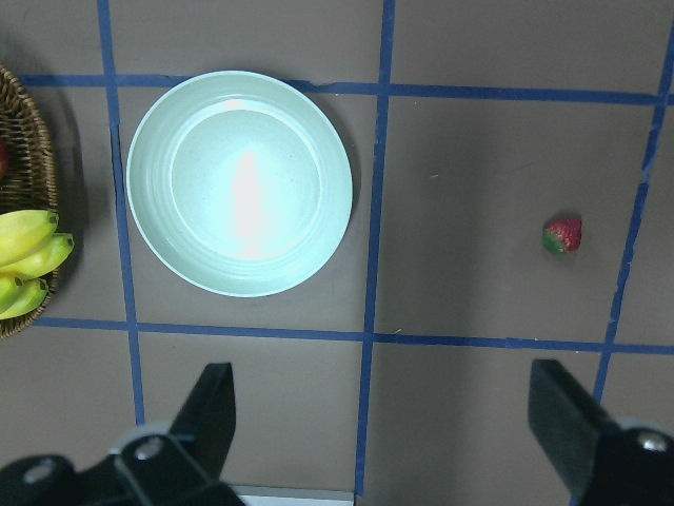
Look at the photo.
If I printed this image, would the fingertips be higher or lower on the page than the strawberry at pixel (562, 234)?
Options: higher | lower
lower
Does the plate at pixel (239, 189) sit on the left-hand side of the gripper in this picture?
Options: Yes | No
Yes
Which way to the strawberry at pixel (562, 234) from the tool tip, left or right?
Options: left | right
right
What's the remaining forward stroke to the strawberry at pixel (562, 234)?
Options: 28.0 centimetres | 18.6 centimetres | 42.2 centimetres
28.0 centimetres
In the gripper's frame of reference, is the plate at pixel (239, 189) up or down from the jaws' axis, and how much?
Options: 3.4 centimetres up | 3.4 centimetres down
3.4 centimetres up
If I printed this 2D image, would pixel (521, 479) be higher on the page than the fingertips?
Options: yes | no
no
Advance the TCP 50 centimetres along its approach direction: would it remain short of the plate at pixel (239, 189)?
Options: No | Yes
No
